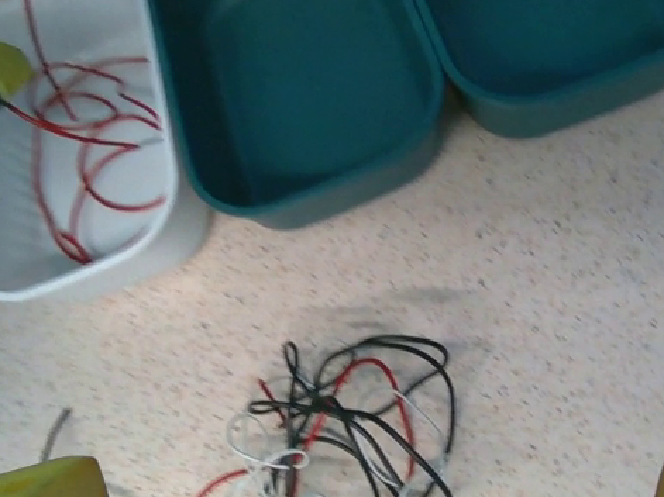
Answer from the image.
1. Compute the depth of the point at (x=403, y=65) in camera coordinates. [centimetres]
39.2 centimetres.
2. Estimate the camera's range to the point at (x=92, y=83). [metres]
Close to 0.480 metres.
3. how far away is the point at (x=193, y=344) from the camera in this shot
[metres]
Maybe 0.382 metres.
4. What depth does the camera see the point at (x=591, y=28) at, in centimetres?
Roughly 36.1 centimetres from the viewpoint.
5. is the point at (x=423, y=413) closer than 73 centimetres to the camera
yes
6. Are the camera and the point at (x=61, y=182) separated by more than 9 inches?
yes
